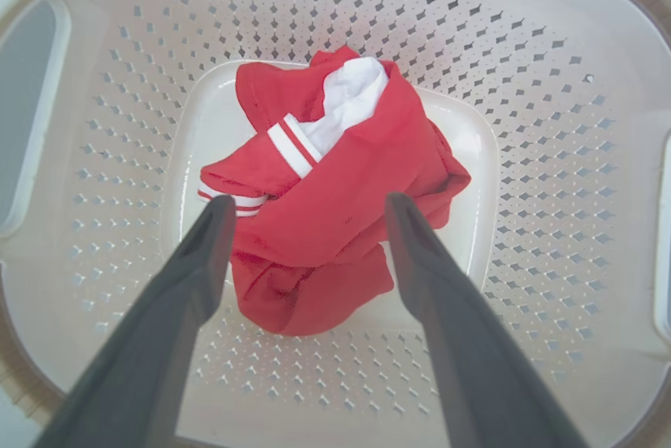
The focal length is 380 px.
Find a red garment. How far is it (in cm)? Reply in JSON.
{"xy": [309, 263], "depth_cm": 23.6}
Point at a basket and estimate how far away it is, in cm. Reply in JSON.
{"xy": [544, 45], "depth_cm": 22.2}
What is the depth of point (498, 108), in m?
0.288
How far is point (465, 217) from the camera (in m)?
0.310
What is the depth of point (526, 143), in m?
0.279
